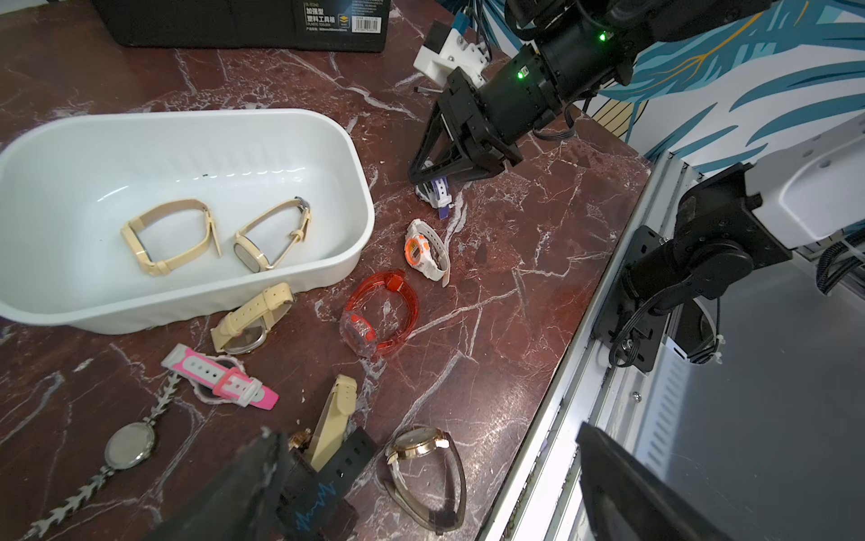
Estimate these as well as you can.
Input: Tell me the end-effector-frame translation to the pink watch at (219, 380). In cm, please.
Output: In the end effector's own frame, reaching the pink watch at (219, 380) takes a move of 14.6cm to the left, 7.0cm down and 9.1cm forward.
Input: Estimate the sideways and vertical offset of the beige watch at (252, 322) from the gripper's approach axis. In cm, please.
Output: Aligning the claw with the beige watch at (252, 322) in the gripper frame takes 13.8cm to the left and 5.2cm down.
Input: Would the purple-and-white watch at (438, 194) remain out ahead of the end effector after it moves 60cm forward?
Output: No
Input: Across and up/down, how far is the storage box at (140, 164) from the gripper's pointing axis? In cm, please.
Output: In the end effector's frame, pointing the fingers straight at the storage box at (140, 164) calls for a shift of 26.9cm to the left and 4.3cm up.
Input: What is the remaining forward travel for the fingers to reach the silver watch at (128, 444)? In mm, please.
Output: Approx. 72mm.
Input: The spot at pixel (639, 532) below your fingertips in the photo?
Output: Yes.
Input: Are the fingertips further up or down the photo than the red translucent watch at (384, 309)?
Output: The fingertips are further down in the photo.
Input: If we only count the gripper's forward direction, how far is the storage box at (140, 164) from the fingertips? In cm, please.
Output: Estimated 22.8cm.
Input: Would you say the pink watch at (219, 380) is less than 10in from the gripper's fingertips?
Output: Yes
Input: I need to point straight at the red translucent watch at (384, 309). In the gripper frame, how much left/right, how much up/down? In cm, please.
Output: Move the gripper 4.6cm to the left and 8.1cm down.
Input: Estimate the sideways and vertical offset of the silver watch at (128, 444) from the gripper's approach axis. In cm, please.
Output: In gripper coordinates, pointing the fingers straight at the silver watch at (128, 444) calls for a shift of 20.8cm to the left and 10.6cm down.
